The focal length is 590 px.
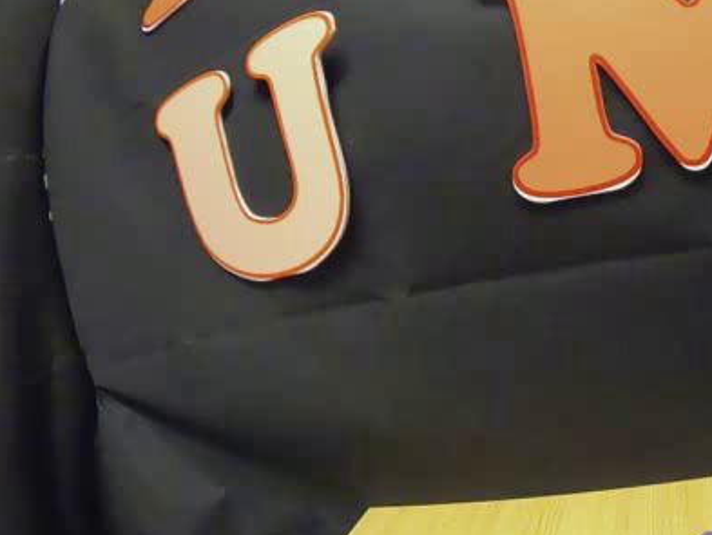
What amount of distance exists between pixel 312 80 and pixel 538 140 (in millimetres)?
274

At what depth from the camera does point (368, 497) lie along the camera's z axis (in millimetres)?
805

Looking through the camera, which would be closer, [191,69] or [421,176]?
[421,176]

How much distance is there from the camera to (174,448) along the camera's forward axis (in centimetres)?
95.2

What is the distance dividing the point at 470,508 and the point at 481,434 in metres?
0.152

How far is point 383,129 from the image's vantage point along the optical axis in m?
0.616

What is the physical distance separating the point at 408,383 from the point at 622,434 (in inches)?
10.60

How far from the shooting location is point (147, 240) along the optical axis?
0.859 m

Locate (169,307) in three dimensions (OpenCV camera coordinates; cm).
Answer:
(-29.3, 5.2, 86.4)

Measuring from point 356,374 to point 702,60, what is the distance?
0.563 meters

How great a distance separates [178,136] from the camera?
0.779 m

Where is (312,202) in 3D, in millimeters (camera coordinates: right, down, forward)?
(-55, -85, 680)

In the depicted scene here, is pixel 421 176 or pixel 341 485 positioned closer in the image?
pixel 421 176

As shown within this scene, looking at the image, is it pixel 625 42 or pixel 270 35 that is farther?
pixel 270 35

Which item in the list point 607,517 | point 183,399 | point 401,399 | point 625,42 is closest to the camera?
point 625,42

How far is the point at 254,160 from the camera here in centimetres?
71.8

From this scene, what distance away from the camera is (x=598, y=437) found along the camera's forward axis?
1.964ft

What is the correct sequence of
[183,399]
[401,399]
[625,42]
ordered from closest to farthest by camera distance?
[625,42] < [401,399] < [183,399]

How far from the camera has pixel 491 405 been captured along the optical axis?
0.654 metres

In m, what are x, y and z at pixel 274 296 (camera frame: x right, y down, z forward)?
(-0.108, 0.038, 0.757)

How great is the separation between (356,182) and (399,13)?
0.214 metres

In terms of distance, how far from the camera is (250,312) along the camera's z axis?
0.784 metres

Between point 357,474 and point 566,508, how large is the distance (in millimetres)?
308
